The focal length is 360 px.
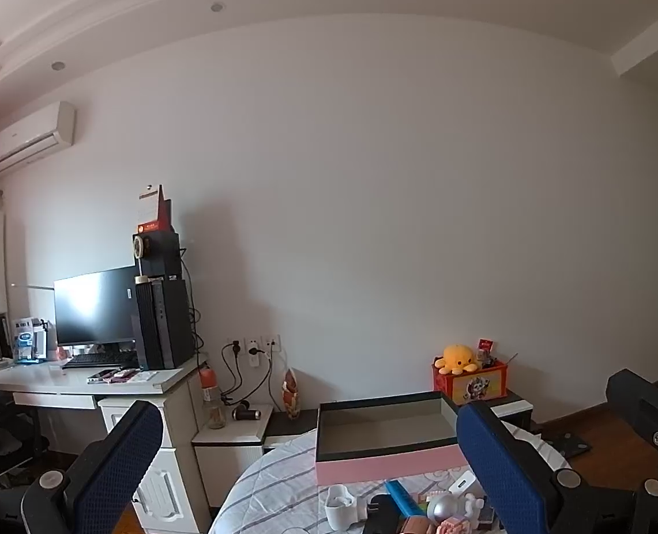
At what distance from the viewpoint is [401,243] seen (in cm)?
167.7

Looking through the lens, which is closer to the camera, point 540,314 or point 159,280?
point 159,280

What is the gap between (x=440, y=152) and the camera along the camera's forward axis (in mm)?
1710

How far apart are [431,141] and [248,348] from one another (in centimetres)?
138.5

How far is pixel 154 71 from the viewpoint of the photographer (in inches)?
67.13

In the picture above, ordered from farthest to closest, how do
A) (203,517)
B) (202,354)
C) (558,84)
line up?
(558,84)
(202,354)
(203,517)

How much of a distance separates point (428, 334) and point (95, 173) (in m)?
2.008

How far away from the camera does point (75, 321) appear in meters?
1.463

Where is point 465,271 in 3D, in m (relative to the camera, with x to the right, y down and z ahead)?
(0.677, 0.010, 1.680)

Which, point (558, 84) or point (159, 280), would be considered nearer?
point (159, 280)

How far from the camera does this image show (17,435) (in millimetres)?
1110

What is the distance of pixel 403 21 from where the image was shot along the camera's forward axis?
68.68 inches

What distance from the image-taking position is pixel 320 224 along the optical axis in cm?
167.2

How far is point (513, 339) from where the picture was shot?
167.0 centimetres

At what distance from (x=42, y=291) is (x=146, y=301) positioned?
1051 mm

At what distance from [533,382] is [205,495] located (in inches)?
69.27

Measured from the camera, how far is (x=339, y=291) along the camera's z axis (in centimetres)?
165.7

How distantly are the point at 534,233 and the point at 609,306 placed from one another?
2.456 ft

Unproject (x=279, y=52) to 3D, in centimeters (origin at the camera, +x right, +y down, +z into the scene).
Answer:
(-25.1, -121.5, 172.0)

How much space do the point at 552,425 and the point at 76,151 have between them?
3.282 metres

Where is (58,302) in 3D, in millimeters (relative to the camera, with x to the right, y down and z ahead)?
(-1413, 151, 1464)

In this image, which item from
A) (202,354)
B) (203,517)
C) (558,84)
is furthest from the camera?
(558,84)
